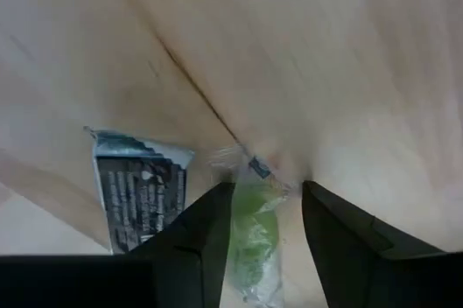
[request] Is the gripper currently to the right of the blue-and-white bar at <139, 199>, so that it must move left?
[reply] Yes.
